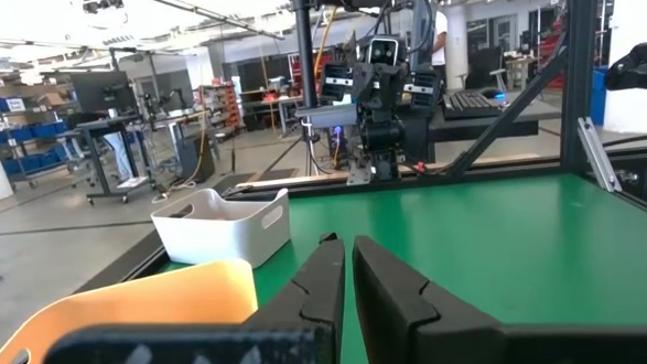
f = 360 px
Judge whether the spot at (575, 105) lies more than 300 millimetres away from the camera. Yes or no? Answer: Yes
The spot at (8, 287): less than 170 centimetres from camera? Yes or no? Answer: No
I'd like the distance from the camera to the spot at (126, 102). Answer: 374.7 centimetres
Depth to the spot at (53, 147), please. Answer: 410.9 centimetres
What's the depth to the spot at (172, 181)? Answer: 365.8 centimetres
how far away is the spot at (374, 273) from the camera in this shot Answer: 7.9 centimetres
